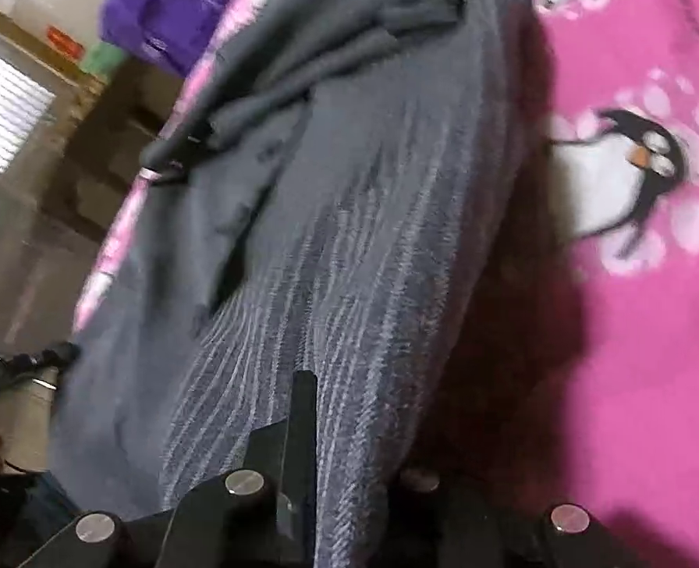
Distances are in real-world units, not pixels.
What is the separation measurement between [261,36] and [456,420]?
0.310m

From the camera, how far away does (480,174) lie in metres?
0.126

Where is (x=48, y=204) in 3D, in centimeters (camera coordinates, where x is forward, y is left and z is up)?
(227.5, 166.8, 42.6)

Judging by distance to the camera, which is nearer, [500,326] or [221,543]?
[221,543]

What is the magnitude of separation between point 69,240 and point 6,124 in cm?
82.3

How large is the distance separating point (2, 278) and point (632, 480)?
287.5 cm

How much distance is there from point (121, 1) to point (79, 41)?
1.965 meters

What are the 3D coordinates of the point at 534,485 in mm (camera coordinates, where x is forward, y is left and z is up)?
(112, -49, -53)

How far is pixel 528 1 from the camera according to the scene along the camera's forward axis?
206 mm

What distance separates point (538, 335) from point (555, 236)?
32 millimetres

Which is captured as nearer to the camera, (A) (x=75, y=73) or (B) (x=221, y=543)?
(B) (x=221, y=543)

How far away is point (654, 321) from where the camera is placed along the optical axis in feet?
0.346

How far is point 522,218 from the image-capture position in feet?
0.504

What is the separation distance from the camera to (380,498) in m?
0.083

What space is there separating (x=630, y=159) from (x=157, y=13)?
1019mm

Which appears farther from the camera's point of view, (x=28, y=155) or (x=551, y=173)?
(x=28, y=155)

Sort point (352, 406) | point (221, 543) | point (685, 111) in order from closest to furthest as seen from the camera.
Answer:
point (221, 543), point (352, 406), point (685, 111)

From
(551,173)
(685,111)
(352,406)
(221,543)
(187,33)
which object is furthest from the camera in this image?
(187,33)

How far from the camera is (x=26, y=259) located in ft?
7.472

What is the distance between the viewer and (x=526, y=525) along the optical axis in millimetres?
77

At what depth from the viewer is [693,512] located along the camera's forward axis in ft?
0.250

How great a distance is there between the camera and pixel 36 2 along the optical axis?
1.959 meters

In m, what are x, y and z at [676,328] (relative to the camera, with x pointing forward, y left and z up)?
(0.100, -0.082, -0.012)
